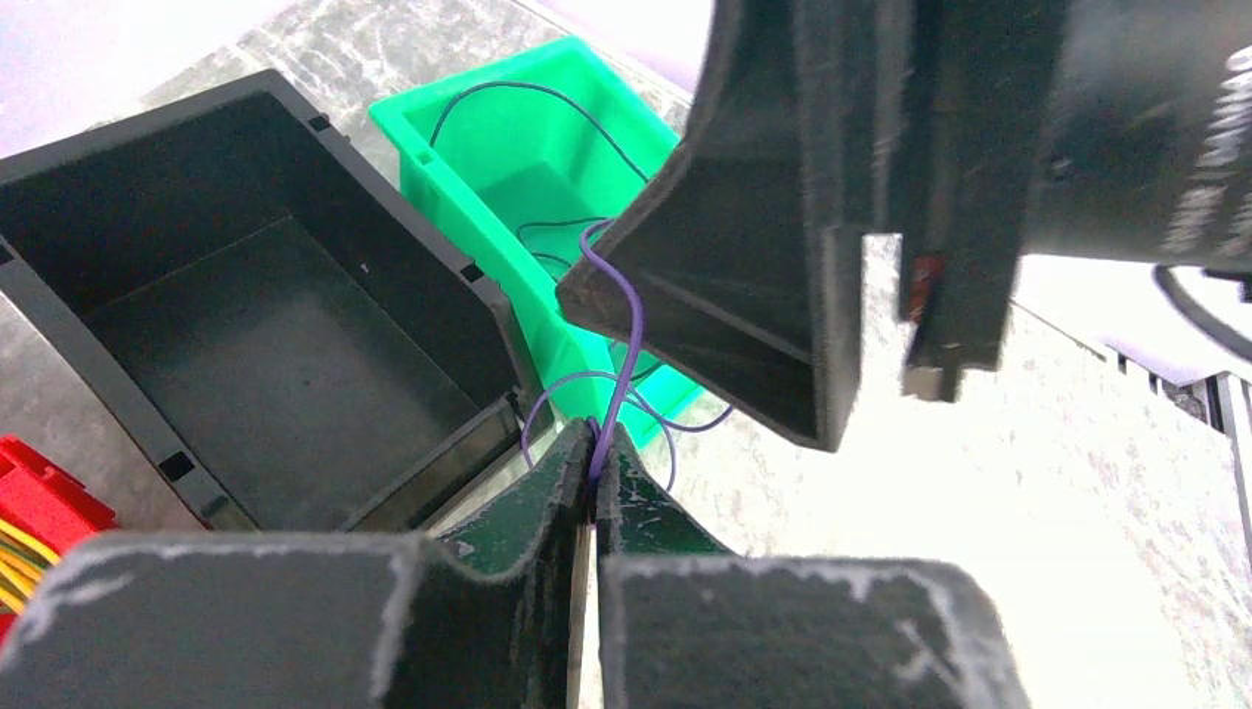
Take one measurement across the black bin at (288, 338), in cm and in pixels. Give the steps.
True span: about 17.8 cm
Opposite edges: (107, 126), (439, 507)
Span in pixels = sqrt((439 - 107)^2 + (507 - 126)^2) = 505 px
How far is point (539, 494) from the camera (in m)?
0.098
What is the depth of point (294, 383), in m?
0.276
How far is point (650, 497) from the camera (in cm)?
9.7
